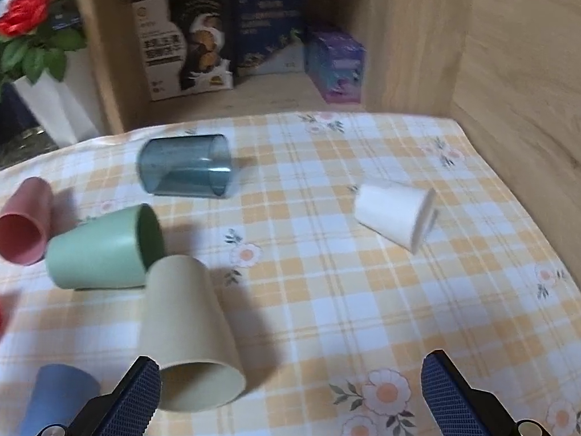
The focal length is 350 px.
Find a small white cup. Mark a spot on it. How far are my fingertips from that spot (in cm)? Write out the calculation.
Where the fingertips would meet: at (290, 365), depth ≈ 12.9 cm
Small white cup: at (396, 211), depth ≈ 30.8 cm
Ahead = object depth - fingertip depth = 30.8 - 12.9 = 17.9 cm
Right of the fingertips ≈ 9.7 cm
Down from the fingertips ≈ -8.8 cm
Straight-line distance = sqrt(ahead^2 + right^2 + down^2) = sqrt(17.9^2 + 9.7^2 + (-8.8)^2) = 22.2 cm
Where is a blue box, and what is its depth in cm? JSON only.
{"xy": [266, 15], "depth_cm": 59.5}
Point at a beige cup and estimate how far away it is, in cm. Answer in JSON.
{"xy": [187, 335], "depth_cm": 20.7}
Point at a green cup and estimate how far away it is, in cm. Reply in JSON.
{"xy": [111, 252], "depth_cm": 26.4}
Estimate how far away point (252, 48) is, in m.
0.646
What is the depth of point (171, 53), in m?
0.563
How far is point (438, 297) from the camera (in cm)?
30.3
